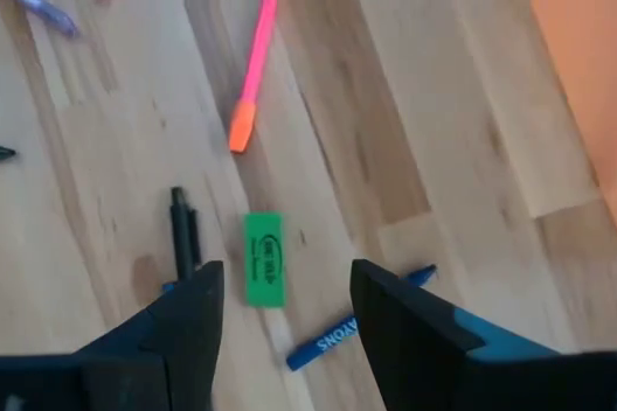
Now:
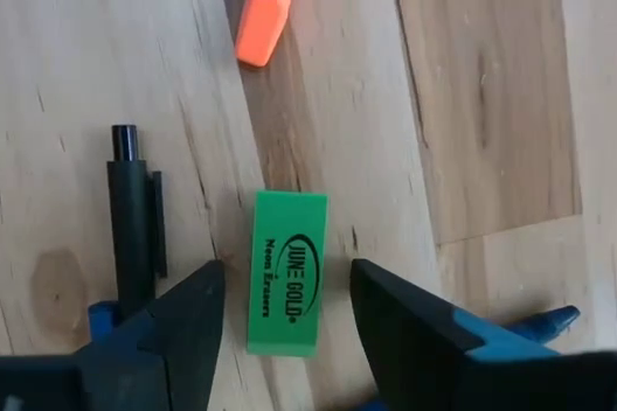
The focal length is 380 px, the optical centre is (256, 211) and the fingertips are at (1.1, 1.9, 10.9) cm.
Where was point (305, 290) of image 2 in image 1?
[275, 264]
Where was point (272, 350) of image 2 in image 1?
[261, 301]
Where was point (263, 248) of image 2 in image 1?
[250, 243]
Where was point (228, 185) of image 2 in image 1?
[230, 212]
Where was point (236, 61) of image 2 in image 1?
[230, 150]
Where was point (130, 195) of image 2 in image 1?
[181, 222]
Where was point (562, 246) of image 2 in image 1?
[424, 231]
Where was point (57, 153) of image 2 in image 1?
[144, 205]
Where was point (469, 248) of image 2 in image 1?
[368, 236]
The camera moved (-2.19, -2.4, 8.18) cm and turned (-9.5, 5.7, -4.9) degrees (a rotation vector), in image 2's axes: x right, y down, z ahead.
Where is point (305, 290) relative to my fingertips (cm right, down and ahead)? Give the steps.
Same point in image 1: (275, 264)
Lens distortion: small
Corrected for the turn = (275, 264) rotated by (9.5, -5.7, 4.9) degrees = (235, 200)
Shift in y = 200 - 290 = -90 px
Pixels from centre = 200 - 211 = -11 px
Depth = (focal length · move down - pixels from centre · move ahead) / shift = (380 · (-2.4) - (-11) · 8.18) / (-90) = (-912 - (-89.98)) / (-90) = -822.02 / (-90) = 9.1 cm
Right of the camera = (x - centre x) · depth / focal length = (305 - 256) · 9.1 / 380 = 1.2 cm
Down from the camera = (y - centre y) · depth / focal length = (290 - 211) · 9.1 / 380 = 1.9 cm
Offset = (right, down, depth) - fingertips = (1.2, 1.9, 9.1) - (1.1, 1.9, 10.9) = (0.1, 0.0, -1.8) cm
Between the fingers? yes
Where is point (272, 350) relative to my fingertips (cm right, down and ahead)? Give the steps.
Same point in image 1: (261, 301)
Lens distortion: small
Corrected for the turn = (261, 301) rotated by (9.5, -5.7, 4.9) degrees = (219, 235)
Shift in y = 235 - 350 = -115 px
Pixels from centre = 235 - 211 = 24 px
Depth = (focal length · move down - pixels from centre · move ahead) / shift = (380 · (-2.4) - 24 · 8.18) / (-115) = (-912 - 196.32) / (-115) = -1108.32 / (-115) = 9.6 cm
Right of the camera = (x - centre x) · depth / focal length = (272 - 256) · 9.6 / 380 = 0.4 cm
Down from the camera = (y - centre y) · depth / focal length = (350 - 211) · 9.6 / 380 = 3.5 cm
Offset = (right, down, depth) - fingertips = (0.4, 3.5, 9.6) - (1.1, 1.9, 10.9) = (-0.7, 1.6, -1.3) cm
Between the fingers? maybe
